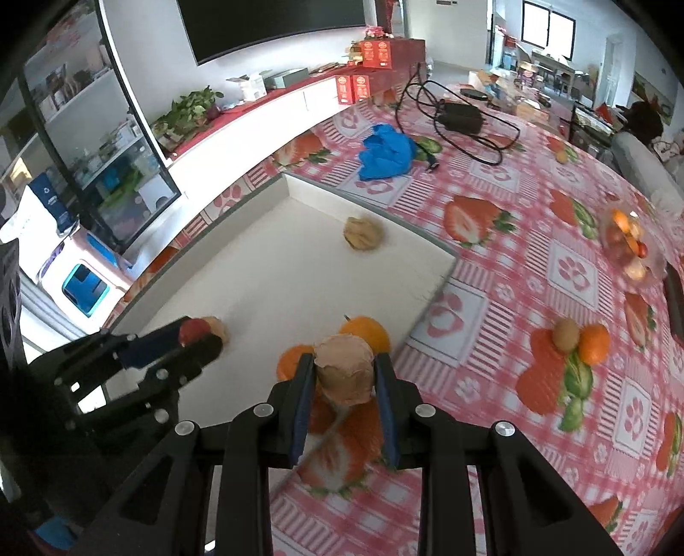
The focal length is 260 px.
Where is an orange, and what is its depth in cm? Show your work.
Location: (364, 327)
Opposite edges: (347, 320), (390, 346)
Apparent size = √((390 − 347)² + (346 − 320)²) = 50 px
True size ≈ 3.2 cm
Depth = focal length × true size ÷ apparent size = 260 × 3.2 ÷ 50 = 16.6 cm
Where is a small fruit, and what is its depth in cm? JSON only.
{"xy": [566, 331], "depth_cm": 15.4}
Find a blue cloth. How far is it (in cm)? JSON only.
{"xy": [388, 155], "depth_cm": 30.9}
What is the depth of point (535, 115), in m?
0.535
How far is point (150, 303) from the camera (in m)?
0.212
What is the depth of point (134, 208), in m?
1.054
